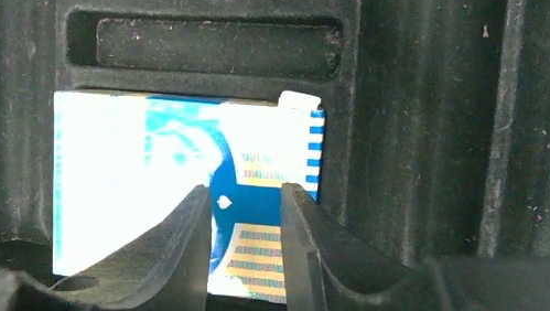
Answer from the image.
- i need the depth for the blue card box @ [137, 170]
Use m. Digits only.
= 0.161
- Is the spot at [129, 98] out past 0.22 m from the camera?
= No.
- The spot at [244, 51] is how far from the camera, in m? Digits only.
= 0.170
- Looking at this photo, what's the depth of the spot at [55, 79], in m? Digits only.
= 0.173
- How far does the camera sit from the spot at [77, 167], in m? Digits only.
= 0.167
